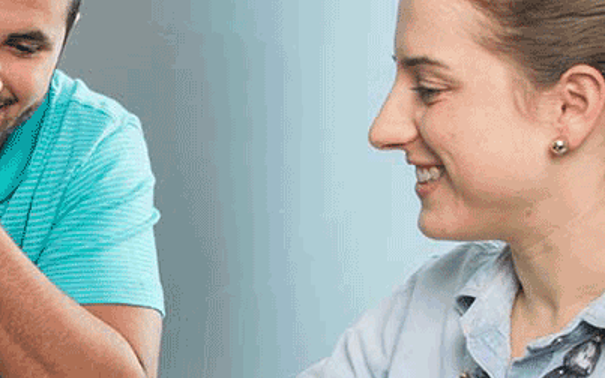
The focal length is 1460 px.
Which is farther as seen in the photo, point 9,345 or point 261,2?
point 261,2

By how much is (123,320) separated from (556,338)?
2.30 ft

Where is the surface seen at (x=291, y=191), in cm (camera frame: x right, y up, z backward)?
(-2, 0, -274)

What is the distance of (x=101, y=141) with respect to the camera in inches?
73.1

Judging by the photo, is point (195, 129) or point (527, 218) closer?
point (527, 218)

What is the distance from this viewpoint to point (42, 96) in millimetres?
1824

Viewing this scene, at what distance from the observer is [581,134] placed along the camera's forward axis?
117cm

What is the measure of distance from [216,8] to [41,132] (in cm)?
95

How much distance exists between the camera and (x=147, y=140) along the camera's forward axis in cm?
280

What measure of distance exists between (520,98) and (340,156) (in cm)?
153

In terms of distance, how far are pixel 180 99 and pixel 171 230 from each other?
0.84 ft

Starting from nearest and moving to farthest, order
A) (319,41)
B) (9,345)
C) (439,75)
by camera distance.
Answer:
1. (439,75)
2. (9,345)
3. (319,41)

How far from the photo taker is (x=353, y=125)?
2674 millimetres

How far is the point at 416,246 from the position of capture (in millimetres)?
2678

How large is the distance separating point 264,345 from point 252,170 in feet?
1.12

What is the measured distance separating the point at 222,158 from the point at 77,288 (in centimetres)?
104

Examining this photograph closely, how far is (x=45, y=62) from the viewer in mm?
1786

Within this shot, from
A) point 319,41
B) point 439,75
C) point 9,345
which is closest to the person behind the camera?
point 439,75

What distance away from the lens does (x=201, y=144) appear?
278 cm

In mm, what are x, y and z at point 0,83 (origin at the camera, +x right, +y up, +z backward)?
(-357, 125, -1762)

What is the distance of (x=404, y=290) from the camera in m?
1.37

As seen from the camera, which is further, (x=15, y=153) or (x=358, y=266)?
(x=358, y=266)

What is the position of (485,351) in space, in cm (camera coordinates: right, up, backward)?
(16, -14, -122)
